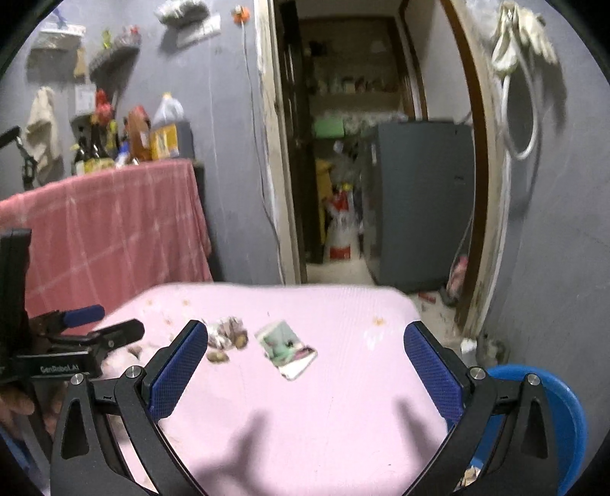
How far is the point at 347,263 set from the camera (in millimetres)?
1574

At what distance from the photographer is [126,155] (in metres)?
0.505

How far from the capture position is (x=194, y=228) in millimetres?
586

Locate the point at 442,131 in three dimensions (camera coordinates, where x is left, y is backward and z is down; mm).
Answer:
(-616, -796, -547)

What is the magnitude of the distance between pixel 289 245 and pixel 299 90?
1.117 metres

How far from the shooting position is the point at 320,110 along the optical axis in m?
1.592

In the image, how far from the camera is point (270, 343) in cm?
21.4

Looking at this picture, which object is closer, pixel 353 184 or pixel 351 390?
pixel 351 390

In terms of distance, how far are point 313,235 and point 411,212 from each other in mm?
729

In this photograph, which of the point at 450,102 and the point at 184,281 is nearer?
the point at 184,281

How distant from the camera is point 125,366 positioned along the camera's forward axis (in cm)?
18.3

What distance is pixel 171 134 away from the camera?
20.93 inches

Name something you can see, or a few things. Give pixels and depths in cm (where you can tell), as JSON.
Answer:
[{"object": "wrapper", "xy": [224, 332], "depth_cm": 23.9}, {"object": "folded paper", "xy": [289, 349], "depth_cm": 22.1}, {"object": "blue plastic bin", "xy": [567, 419]}]

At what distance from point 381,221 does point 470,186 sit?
0.492m

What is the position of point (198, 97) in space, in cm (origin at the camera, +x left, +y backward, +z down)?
(32.6, -55.3, -49.0)

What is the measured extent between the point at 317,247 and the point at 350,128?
94.3 centimetres

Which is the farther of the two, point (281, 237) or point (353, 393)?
point (281, 237)

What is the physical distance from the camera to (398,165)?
2.874ft
